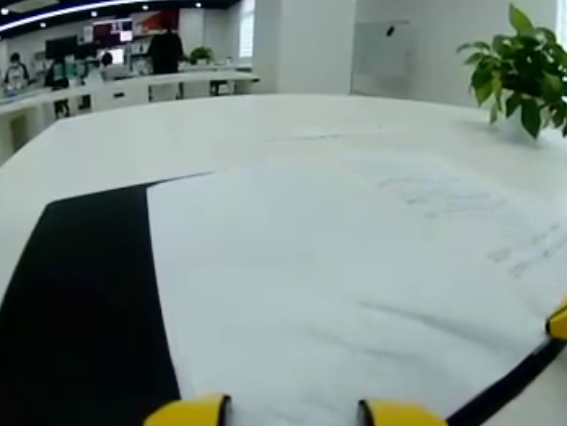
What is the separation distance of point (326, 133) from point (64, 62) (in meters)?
5.62

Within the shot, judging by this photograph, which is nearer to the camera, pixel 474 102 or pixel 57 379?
pixel 57 379

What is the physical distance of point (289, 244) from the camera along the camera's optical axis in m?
0.22

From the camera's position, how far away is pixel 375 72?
10.798 ft

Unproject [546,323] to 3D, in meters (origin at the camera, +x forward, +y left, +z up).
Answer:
(0.135, -0.140, -0.056)

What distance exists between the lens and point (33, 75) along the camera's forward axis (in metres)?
4.28

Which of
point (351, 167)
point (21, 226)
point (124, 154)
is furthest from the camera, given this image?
point (124, 154)

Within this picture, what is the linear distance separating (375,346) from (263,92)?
3.05m

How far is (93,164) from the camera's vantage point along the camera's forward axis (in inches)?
15.85

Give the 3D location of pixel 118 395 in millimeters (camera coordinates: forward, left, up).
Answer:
(115, 70, -74)

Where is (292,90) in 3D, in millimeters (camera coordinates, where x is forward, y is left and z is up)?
(2804, -71, 1048)

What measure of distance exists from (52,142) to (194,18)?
684.8cm

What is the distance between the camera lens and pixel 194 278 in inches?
7.43

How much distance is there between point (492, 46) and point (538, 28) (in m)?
0.17

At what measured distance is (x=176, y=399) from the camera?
0.12 meters

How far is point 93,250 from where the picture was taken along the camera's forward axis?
215 millimetres

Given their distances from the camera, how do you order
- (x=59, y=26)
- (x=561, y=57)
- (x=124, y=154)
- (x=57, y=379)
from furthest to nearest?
1. (x=59, y=26)
2. (x=561, y=57)
3. (x=124, y=154)
4. (x=57, y=379)

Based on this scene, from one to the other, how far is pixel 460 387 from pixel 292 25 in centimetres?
292.7

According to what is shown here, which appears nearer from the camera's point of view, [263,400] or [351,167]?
[263,400]

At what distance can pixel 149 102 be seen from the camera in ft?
6.77

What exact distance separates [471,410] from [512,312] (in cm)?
7.0

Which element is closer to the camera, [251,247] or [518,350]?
[518,350]

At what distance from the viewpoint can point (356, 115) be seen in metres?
0.76
